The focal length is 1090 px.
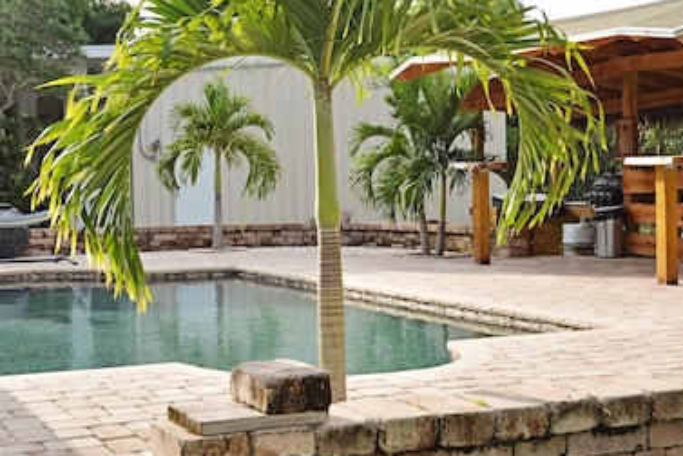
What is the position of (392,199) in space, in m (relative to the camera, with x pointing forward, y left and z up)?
(13.30, -0.62, 0.34)

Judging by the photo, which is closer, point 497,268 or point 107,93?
point 107,93

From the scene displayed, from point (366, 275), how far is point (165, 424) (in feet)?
27.1

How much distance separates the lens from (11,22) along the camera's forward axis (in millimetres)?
16961

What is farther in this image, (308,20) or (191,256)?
(191,256)

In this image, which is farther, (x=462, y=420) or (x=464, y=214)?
(x=464, y=214)

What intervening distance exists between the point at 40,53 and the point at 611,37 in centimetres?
1056

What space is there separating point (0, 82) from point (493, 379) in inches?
552

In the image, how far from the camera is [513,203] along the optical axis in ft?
14.4

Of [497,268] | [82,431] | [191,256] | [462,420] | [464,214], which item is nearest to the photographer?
[462,420]

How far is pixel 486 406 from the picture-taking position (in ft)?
10.4

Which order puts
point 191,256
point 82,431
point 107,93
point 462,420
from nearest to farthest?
point 462,420 → point 107,93 → point 82,431 → point 191,256

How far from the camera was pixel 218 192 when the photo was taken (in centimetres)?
1572

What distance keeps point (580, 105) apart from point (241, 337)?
4.94 metres

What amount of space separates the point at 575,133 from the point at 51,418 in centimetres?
254

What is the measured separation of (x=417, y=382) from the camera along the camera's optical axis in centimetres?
523

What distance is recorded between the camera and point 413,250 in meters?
15.1

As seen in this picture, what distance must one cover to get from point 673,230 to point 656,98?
5483mm

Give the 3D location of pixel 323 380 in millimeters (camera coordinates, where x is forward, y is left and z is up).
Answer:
(2957, 49, -411)

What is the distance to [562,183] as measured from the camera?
441cm

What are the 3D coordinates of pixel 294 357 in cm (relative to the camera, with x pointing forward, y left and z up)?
(754, 32, -89)

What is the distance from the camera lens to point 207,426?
2.79 metres

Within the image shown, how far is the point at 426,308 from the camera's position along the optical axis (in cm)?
923
